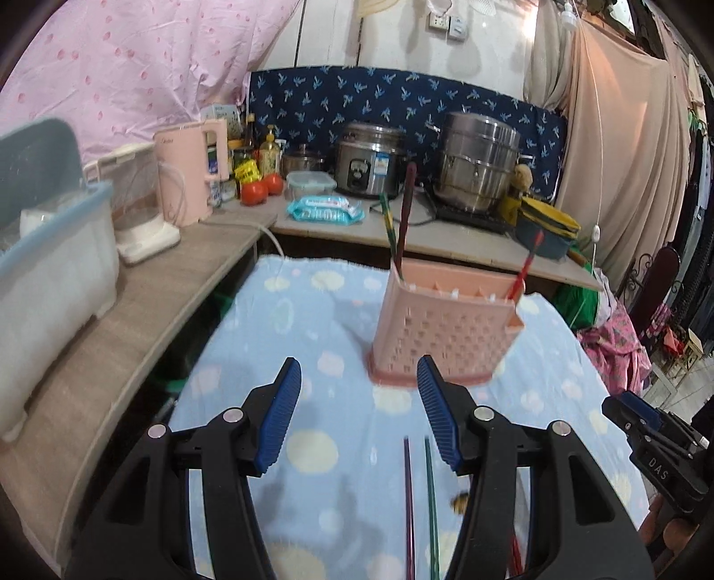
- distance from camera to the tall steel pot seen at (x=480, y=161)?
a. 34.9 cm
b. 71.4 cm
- b.
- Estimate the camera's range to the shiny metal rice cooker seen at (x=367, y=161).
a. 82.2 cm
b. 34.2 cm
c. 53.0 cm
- a.
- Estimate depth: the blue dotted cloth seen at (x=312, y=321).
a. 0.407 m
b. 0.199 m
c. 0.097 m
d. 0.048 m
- a.
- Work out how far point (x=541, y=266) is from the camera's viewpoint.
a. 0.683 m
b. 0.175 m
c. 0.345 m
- a.
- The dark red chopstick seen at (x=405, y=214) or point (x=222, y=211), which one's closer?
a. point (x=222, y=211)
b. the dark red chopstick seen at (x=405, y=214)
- b.
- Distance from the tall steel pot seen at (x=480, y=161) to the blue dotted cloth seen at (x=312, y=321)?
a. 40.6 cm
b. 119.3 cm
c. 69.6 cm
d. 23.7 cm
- c.
